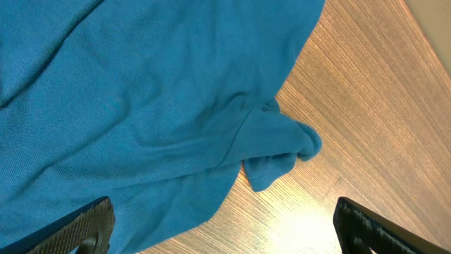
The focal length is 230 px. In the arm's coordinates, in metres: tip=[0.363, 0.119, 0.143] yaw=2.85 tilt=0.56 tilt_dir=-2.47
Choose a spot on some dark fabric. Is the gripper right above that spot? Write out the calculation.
Dark fabric: pixel (141, 80)
Spot straight below the gripper: (180, 163)
Error right in the picture ≈ -0.034 m
Error up in the picture ≈ 0.075 m
Picture right, in the arm's axes = (cos(yaw), sin(yaw)) = (cos(2.85), sin(2.85)) = (-0.958, 0.287)
Picture up, in the arm's axes = (-sin(yaw), cos(yaw)) = (-0.287, -0.958)
Move = error right × picture right + error up × picture up = -0.034 × (-0.958, 0.287) + 0.075 × (-0.287, -0.958) = (0.011, -0.082) m
New position = tip + move = (0.363, 0.119) + (0.011, -0.082) = (0.374, 0.037) m
Distance to move = √(0.011² + (-0.082)²) = 0.083 m
Lined up (within 0.02 m)? 0.083 ≥ 0.02, so no
